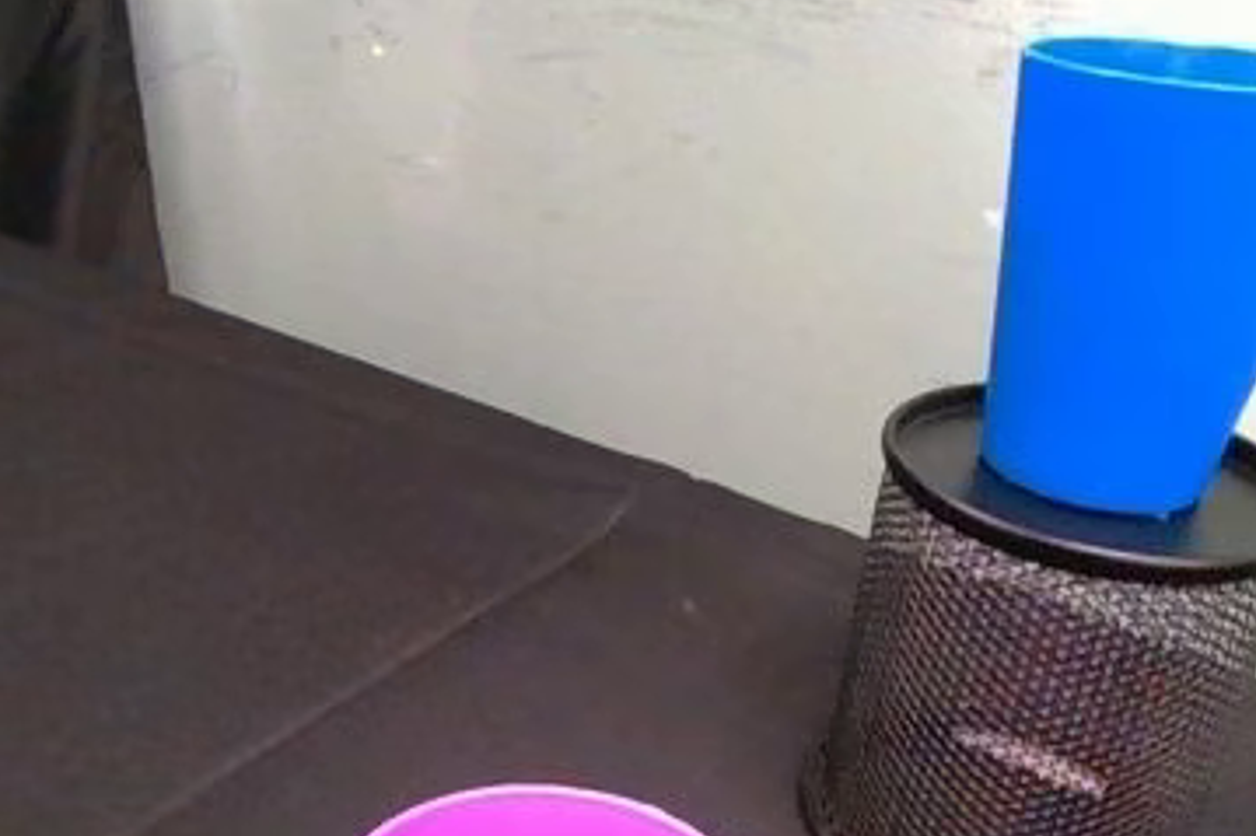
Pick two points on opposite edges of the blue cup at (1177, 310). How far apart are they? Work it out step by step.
True span ≈ 9.5 cm
Opposite edges: (1151, 517), (1210, 48)
Apparent span = √((1210 − 1151)² + (517 − 48)²) = 473 px
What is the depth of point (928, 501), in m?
0.271
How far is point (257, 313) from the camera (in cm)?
106.0
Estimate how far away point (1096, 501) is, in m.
0.269
